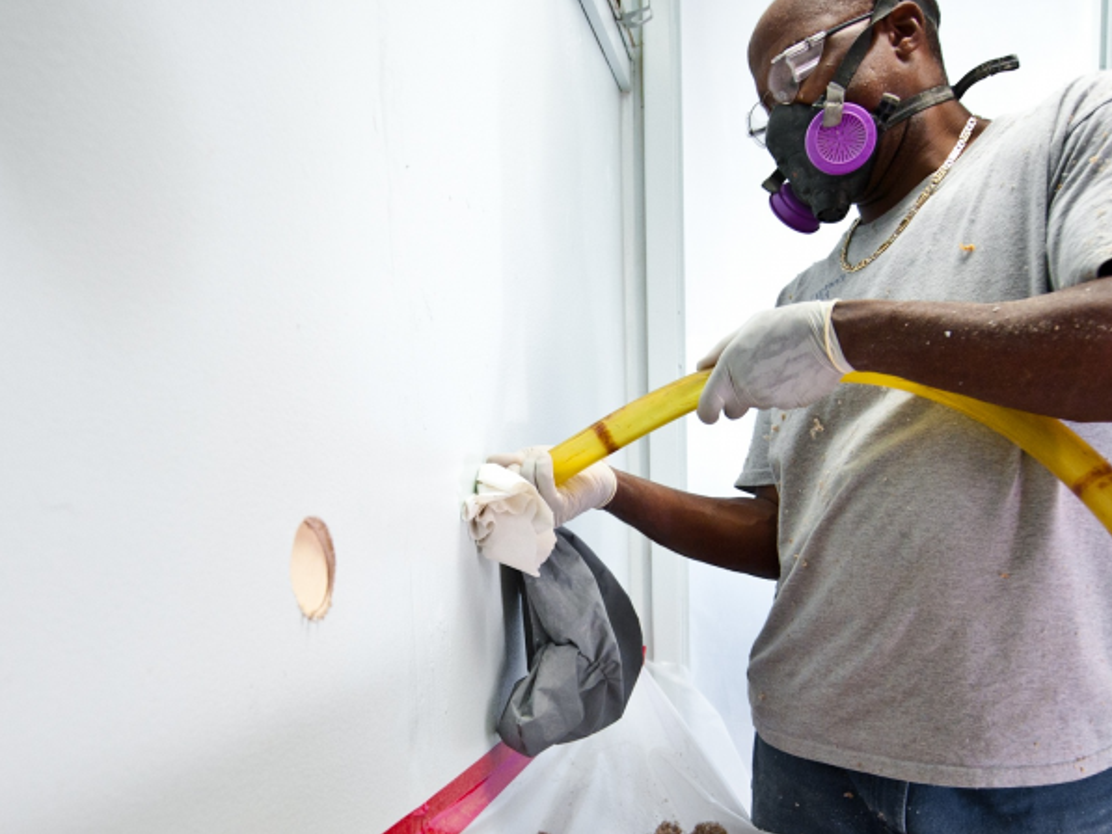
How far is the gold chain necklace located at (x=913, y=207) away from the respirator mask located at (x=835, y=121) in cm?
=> approximately 13.0 centimeters
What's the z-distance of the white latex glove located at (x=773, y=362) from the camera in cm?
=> approximately 103.9 centimeters
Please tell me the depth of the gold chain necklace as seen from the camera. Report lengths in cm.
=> approximately 119.6 centimeters
